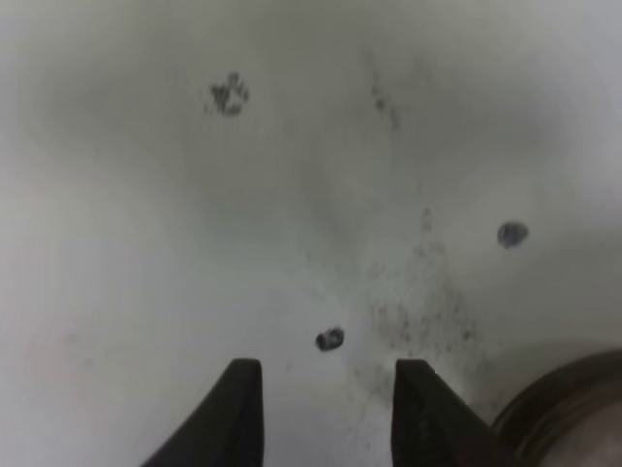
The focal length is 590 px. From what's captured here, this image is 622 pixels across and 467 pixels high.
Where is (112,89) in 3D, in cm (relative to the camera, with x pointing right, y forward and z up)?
(-5.9, 17.7, 4.3)

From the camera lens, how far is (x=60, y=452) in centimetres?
19.5

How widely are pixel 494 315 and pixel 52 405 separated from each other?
0.468 ft

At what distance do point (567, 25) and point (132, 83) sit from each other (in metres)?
0.125

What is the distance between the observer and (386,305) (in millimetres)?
181

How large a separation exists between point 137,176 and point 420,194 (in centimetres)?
8.6

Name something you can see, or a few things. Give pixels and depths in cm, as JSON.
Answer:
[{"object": "steel curve", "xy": [568, 418], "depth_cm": 17.1}]

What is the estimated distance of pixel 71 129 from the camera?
0.179 metres

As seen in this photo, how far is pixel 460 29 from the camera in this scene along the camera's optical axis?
16.8 centimetres

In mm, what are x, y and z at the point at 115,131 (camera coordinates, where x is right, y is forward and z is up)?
(-59, 180, 31)

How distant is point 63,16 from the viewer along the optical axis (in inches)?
6.78

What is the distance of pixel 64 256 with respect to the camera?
0.187 meters

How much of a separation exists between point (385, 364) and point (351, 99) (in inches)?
3.20

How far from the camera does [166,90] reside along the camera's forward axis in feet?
0.584

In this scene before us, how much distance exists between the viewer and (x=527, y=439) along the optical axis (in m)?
0.173
